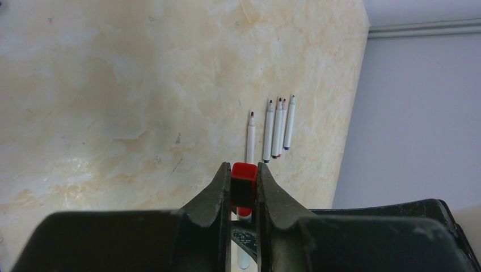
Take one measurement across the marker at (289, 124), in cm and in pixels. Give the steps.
Actual span: about 8.5 cm
Edges: (286, 150), (293, 95)
Span in pixels = sqrt((293 - 286)^2 + (150 - 95)^2) = 55 px
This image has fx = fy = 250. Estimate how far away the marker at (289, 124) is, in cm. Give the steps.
Distance = focal length * actual span / span in pixels = 250 * 8.5 / 55 = 38.6 cm
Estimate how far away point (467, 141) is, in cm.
59.6
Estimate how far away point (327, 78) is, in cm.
49.4
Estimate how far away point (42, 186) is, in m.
0.144
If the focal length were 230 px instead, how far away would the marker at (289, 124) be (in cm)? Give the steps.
Distance = focal length * actual span / span in pixels = 230 * 8.5 / 55 = 35.5 cm
